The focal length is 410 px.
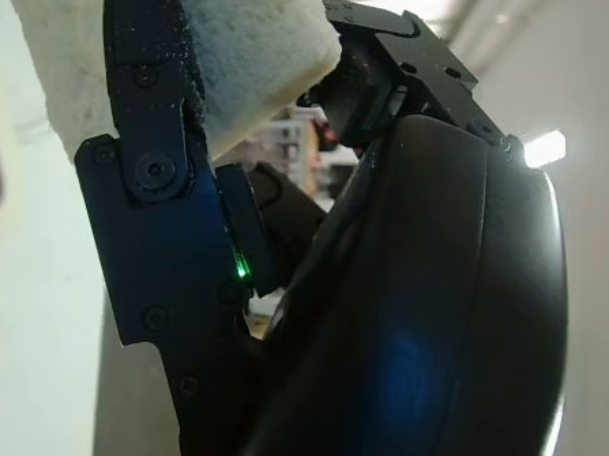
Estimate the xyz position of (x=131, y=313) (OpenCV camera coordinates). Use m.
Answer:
(-0.031, 0.015, 0.071)

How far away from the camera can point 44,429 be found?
480 millimetres

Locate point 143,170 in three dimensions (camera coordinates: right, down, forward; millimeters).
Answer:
(-29, -10, 72)

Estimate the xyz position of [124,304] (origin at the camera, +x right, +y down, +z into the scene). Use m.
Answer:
(-0.032, 0.014, 0.071)

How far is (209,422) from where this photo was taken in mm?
71

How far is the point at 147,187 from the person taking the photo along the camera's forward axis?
7.2 cm

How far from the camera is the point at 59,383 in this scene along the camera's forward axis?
1.651ft

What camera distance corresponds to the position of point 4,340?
1.341ft

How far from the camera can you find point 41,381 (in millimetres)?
470

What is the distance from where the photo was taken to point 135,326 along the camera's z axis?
0.233ft

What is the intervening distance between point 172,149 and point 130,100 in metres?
0.012

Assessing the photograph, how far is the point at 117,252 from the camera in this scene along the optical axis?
72 millimetres

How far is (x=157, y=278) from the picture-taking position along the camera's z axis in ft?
0.236
